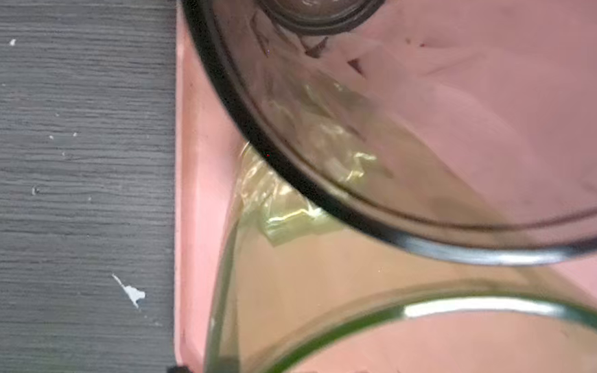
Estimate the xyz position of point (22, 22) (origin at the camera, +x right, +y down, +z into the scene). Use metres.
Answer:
(-0.115, -0.064, 0.169)

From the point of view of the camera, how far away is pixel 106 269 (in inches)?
8.67

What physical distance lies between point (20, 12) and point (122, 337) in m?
0.159

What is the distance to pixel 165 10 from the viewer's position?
6.99 inches

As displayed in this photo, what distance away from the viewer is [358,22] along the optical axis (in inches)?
7.36

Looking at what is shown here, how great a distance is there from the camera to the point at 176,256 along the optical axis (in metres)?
0.220

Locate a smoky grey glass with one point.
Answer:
(490, 25)

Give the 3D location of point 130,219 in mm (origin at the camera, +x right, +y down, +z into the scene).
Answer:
(-81, 15, 212)

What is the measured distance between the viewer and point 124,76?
18.5cm

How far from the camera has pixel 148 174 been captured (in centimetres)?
20.4

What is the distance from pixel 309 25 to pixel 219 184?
7.6cm

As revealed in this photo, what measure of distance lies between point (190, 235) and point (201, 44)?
173 millimetres

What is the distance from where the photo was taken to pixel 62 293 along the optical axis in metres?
0.222

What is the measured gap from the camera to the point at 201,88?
190 millimetres
